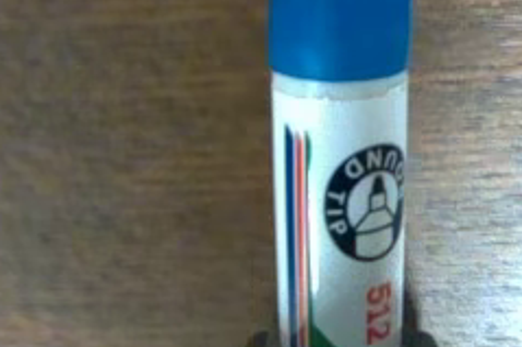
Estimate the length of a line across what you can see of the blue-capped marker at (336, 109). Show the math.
True size ≈ 1.4 cm
Endpoints: (274, 109), (405, 109)
Size in the image = 405 − 274 = 131 px
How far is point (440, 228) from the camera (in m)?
0.093
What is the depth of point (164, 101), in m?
0.088
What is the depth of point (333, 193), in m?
0.074
